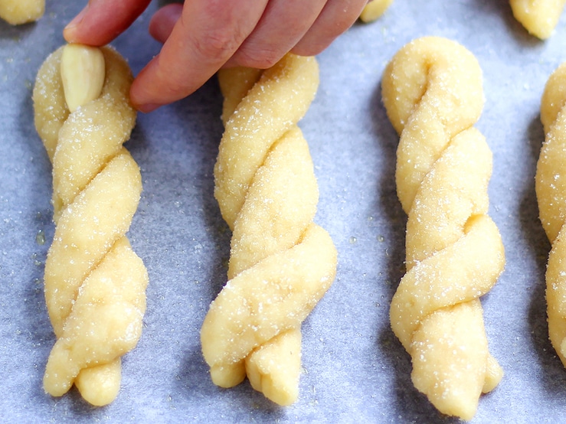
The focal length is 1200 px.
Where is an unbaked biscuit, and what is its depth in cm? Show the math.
Position in the image: (443, 220)
Endpoints: (431, 37), (459, 416)
Apparent size = sqrt((459 - 431)^2 + (416 - 37)^2) = 380 px
Real size ≈ 12.5 cm
Depth = focal length * real size / apparent size = 1200 * 12.5 / 380 = 39.5 cm
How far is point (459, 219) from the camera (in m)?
0.391
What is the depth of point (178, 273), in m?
0.398
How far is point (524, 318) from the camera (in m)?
0.398
